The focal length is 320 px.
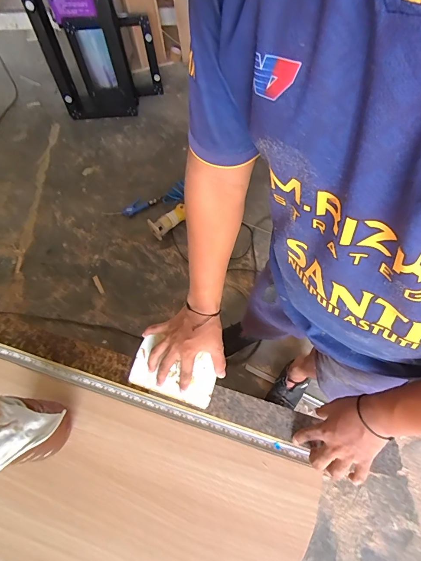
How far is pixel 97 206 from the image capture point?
5.408 feet

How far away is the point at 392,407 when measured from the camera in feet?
1.260

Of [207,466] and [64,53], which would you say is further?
[64,53]

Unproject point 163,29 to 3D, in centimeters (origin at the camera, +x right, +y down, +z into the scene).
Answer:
(-29.5, -160.5, 197.1)

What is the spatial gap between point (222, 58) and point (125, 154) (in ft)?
5.671

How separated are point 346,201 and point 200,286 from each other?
0.982 ft

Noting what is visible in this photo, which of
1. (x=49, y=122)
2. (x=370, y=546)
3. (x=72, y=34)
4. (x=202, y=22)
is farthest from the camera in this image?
(x=49, y=122)

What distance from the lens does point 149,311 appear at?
4.346 feet

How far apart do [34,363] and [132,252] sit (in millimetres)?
888

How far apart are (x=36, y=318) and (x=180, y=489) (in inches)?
42.47

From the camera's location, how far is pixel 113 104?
2.012 metres

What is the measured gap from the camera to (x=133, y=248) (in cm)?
146.8

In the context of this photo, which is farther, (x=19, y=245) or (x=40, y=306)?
(x=19, y=245)

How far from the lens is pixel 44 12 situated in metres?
1.616

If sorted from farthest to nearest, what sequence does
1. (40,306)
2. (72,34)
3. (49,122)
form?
(49,122)
(72,34)
(40,306)

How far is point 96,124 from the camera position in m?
1.937

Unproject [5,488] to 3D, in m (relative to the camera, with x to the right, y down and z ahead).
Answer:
(-0.313, 0.319, 0.531)

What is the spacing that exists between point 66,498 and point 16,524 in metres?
0.078

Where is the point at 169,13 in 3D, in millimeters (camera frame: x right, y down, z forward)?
(-266, -1748, 2014)

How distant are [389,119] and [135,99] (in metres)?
2.092

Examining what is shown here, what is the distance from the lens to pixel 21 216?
5.307 feet

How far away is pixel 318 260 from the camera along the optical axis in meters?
0.310

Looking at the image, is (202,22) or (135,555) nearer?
(202,22)
